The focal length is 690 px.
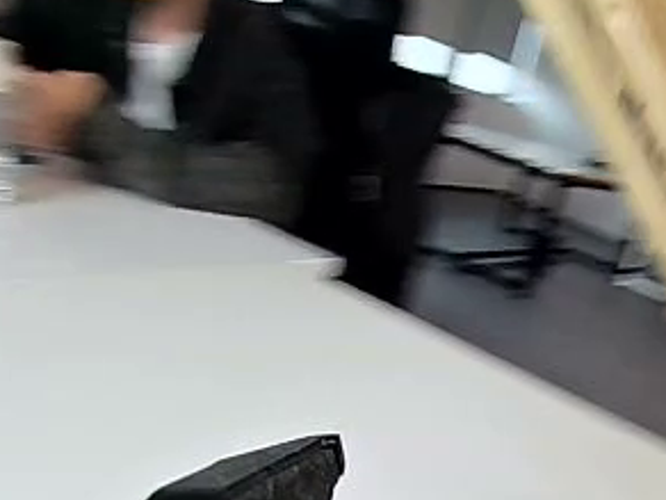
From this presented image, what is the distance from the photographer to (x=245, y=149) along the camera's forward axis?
38.60 inches

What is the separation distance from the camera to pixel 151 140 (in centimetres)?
96.5

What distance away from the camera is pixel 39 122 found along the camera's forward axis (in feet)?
3.15

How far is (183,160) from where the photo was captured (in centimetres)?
96.2

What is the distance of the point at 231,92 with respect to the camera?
3.464 ft

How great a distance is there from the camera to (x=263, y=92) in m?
1.05

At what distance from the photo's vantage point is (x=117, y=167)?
97.5cm

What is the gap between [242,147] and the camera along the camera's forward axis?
98.8 cm

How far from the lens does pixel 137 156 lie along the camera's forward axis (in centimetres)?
96.5

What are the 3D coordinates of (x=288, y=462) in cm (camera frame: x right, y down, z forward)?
(-0.6, 2.6, 8.5)
